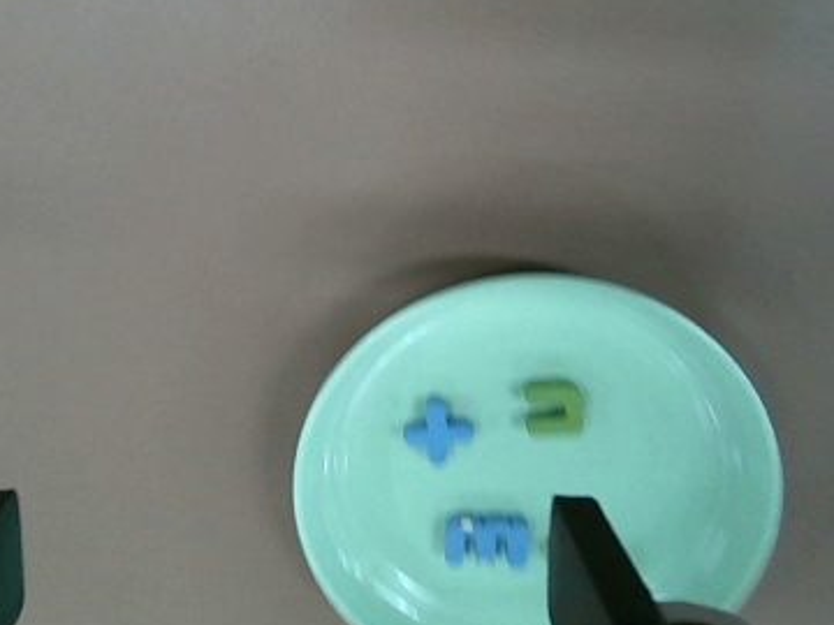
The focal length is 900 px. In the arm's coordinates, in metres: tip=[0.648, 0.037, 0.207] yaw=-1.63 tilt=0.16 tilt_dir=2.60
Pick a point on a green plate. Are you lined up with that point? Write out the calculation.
Green plate: at (515, 392)
Spot straight below the gripper: (355, 235)
Offset right in the image ≈ 0.068 m
Offset up in the image ≈ -0.069 m
Image right, in the arm's axes = (cos(yaw), sin(yaw)) = (cos(-1.63), sin(-1.63)) = (-0.059, -0.998)
Image up, in the arm's axes = (-sin(yaw), cos(yaw)) = (0.998, -0.059)
Move = offset right × image right + offset up × image up = 0.068 × (-0.059, -0.998) + (-0.069) × (0.998, -0.059) = (-0.073, -0.064) m
Target = tip + move = (0.648, 0.037) + (-0.073, -0.064) = (0.575, -0.027) m
Distance to move = √((-0.073)² + (-0.064)²) = 0.097 m
Lined up (within 0.02 m)? 0.097 ≥ 0.02, so no
